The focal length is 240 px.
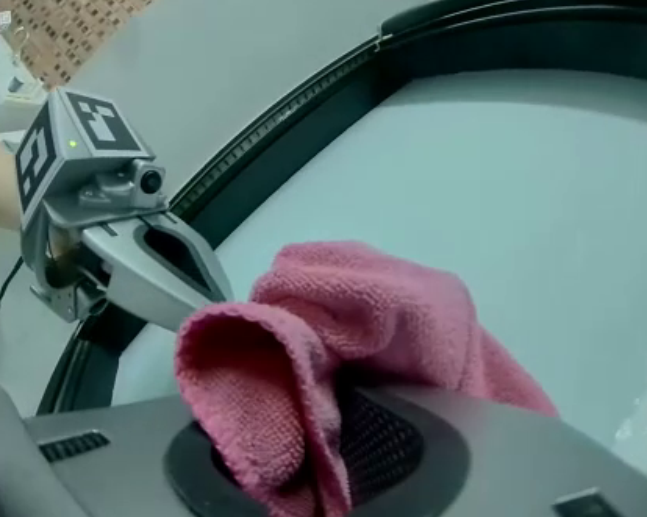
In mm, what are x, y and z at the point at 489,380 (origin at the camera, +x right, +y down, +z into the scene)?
(75, 56, 88)

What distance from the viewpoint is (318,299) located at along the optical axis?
0.085m

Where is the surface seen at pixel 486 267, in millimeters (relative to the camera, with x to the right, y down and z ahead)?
(85, 5, 108)

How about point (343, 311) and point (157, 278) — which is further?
point (157, 278)

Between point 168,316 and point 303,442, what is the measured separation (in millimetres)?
96

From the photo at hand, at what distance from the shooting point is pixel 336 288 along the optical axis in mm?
82

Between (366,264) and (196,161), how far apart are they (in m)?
0.382

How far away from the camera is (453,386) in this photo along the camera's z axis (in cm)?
8.0

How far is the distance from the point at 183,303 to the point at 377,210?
154 mm

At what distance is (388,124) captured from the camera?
279mm

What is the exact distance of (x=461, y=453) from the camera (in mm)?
42

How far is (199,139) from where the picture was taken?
33.9 cm

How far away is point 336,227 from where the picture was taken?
0.683 ft

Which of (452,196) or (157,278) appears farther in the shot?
(452,196)

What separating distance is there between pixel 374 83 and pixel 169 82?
0.328 metres

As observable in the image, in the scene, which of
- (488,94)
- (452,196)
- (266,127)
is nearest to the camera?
(452,196)

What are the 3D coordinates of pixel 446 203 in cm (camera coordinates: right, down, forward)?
(8.4, -3.8, 14.9)

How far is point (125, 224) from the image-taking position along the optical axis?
12.5cm

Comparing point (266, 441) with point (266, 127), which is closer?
point (266, 441)

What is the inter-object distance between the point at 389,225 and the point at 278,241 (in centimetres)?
12.8

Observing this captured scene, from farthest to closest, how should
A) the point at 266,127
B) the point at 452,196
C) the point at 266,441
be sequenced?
1. the point at 266,127
2. the point at 452,196
3. the point at 266,441

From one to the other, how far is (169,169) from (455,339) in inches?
17.22

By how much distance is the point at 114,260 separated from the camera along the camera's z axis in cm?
10.0
